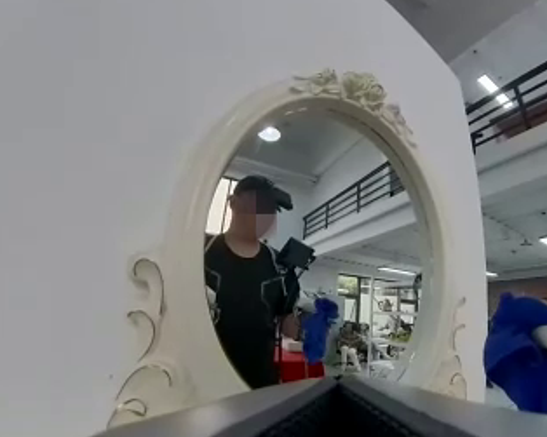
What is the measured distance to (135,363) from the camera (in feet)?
0.932

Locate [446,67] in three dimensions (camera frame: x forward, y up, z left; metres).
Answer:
(0.825, 0.622, -0.637)

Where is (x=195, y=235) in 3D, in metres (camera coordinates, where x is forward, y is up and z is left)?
(0.338, -0.021, 0.098)

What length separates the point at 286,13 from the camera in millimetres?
533

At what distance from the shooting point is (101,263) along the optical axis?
31.4 centimetres

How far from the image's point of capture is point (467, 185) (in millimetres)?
634

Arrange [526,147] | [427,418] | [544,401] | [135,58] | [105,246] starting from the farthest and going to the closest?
1. [526,147]
2. [135,58]
3. [105,246]
4. [544,401]
5. [427,418]

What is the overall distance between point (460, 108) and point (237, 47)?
2.560 feet

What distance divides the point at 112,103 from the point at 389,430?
48.7 cm

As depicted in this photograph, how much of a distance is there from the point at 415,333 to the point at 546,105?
320.3 cm

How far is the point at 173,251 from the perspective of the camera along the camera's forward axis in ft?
1.068

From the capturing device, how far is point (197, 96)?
41.5cm

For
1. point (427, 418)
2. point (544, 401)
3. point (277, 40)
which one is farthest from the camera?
point (277, 40)

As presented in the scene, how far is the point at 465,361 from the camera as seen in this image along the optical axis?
0.432 m

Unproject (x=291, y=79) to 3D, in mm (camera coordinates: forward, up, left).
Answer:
(457, 251, -25)

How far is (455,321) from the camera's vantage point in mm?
433

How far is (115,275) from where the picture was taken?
0.314m

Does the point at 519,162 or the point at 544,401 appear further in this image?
the point at 519,162

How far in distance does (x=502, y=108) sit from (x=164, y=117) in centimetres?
363.1

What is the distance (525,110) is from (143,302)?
351.7 cm

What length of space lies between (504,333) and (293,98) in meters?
0.465

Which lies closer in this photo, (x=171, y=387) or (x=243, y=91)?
(x=171, y=387)

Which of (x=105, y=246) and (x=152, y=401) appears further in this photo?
(x=105, y=246)
